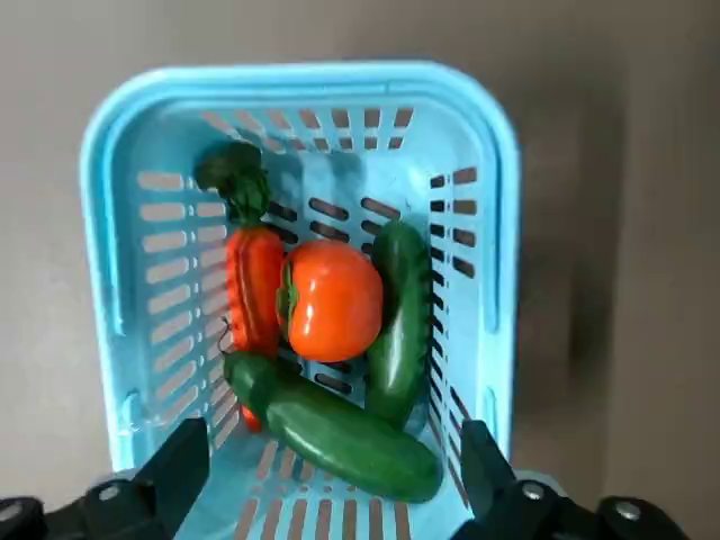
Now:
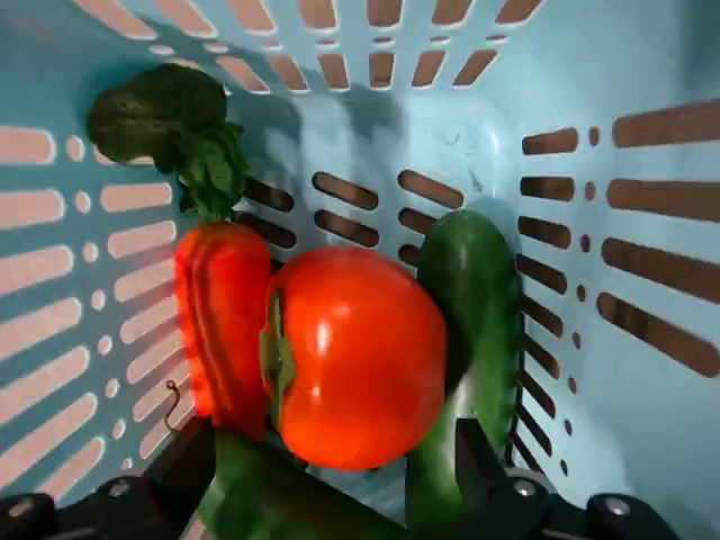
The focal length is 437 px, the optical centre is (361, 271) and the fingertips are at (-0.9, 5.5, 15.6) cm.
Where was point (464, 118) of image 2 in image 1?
[398, 167]
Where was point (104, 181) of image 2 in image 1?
[198, 200]
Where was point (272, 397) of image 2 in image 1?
[283, 326]
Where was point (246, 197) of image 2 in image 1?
[269, 212]
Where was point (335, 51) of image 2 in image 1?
[321, 136]
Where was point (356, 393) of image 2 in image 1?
[331, 316]
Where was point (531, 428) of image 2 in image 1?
[437, 348]
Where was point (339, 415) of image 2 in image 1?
[322, 329]
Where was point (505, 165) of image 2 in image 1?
[422, 194]
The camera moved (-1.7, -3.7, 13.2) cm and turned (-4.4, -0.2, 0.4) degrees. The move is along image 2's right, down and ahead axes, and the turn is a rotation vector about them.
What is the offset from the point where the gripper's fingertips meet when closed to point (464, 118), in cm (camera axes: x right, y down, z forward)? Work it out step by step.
In image 1: (398, 167)
Lens distortion: small
Without the rotation = (398, 167) rotated by (4.4, 0.2, -0.4) degrees = (399, 131)
Shift in x = 399 - 464 = -65 px
Pixels from centre = 399 - 361 = 38 px
Depth = (focal length * move right - pixels from centre * move ahead) / shift = (437 * (-1.7) - 38 * 13.2) / (-65) = (-742.9 - 501.6) / (-65) = -1244.5 / (-65) = 19.1 cm
Right of the camera = (x - centre x) * depth / focal length = (464 - 361) * 19.1 / 437 = 4.5 cm
Down from the camera = (y - centre y) * depth / focal length = (118 - 271) * 19.1 / 437 = -6.7 cm
From the fingertips = (right, down, depth) - fingertips = (4.5, -6.7, 19.1) - (-0.9, 5.5, 15.6) = (5.4, -12.2, 3.5) cm
Is that point where the fingertips would close? no
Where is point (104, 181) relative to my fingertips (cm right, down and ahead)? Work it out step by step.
In image 1: (198, 200)
Lens distortion: small
Without the rotation = (198, 200) rotated by (4.4, 0.2, -0.4) degrees = (197, 166)
Shift in x = 197 - 104 = 93 px
Pixels from centre = 197 - 361 = -164 px
Depth = (focal length * move right - pixels from centre * move ahead) / shift = (437 * (-1.7) - (-164) * 13.2) / 93 = (-742.9 - (-2164.8)) / 93 = 1421.9 / 93 = 15.3 cm
Right of the camera = (x - centre x) * depth / focal length = (104 - 361) * 15.3 / 437 = -9.0 cm
Down from the camera = (y - centre y) * depth / focal length = (181 - 271) * 15.3 / 437 = -3.2 cm
From the fingertips = (right, down, depth) - fingertips = (-9.0, -3.2, 15.3) - (-0.9, 5.5, 15.6) = (-8.1, -8.7, -0.3) cm
Is that point where the fingertips would close? no
